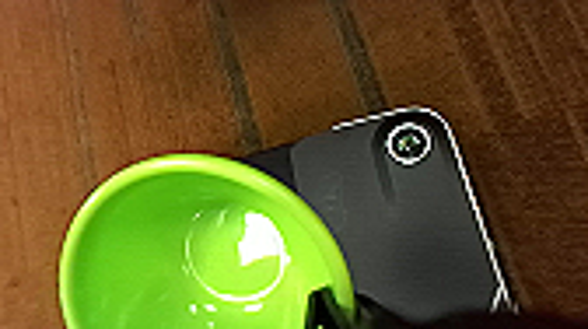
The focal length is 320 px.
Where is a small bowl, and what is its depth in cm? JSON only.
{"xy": [201, 253], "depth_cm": 18.3}
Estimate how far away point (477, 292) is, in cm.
38.1
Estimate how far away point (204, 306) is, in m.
0.176
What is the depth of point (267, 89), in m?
0.837
